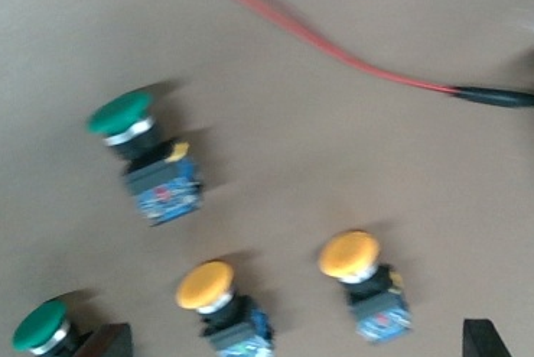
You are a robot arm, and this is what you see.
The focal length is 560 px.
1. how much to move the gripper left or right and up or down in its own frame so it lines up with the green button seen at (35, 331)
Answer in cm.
Left by 19.4 cm and down by 9.7 cm.
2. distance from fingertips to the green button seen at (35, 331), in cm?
29.7 cm.
